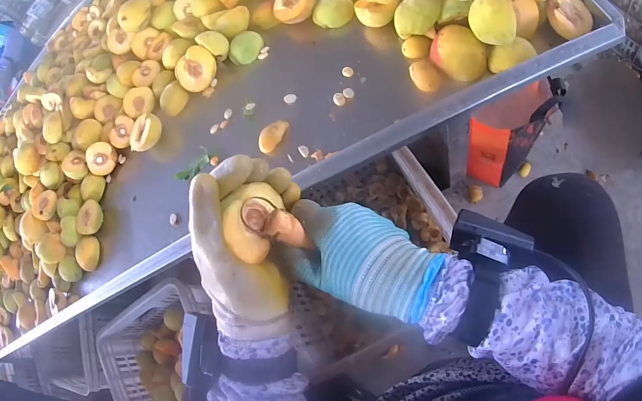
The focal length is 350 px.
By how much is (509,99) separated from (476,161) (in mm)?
153

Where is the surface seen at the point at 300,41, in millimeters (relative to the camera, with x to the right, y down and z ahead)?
(-32, -234, 477)

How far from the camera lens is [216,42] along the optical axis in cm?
47.6

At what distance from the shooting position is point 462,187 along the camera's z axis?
2.342 feet

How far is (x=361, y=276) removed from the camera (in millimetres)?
257

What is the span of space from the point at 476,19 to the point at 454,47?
4.3 cm

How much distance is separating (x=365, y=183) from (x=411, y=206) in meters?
0.126

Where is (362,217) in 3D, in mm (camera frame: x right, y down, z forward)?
(33, 13, 277)

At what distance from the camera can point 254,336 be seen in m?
0.264

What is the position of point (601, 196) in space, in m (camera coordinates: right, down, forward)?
(0.259, -0.005, 0.247)

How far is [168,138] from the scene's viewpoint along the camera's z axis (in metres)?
0.541

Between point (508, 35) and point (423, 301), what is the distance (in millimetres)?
288

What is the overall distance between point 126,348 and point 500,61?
0.975 meters

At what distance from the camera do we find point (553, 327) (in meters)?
0.203

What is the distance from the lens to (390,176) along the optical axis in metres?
0.776

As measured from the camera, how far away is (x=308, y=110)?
43.1 cm

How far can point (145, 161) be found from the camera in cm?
54.2
